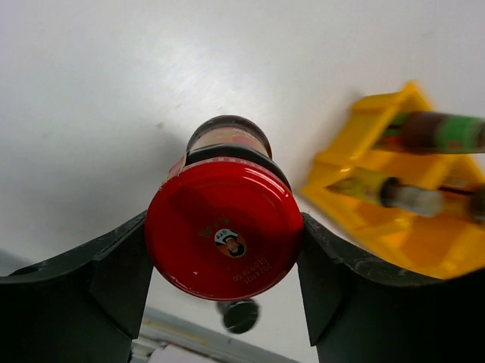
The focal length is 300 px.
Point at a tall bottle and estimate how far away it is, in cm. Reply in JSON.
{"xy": [418, 132], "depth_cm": 32.2}
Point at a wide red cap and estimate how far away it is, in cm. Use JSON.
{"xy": [224, 224], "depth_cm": 12.1}
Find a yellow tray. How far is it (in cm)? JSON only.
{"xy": [442, 246], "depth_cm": 43.7}
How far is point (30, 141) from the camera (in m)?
0.31
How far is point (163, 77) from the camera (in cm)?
33.8
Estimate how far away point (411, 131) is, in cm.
32.9
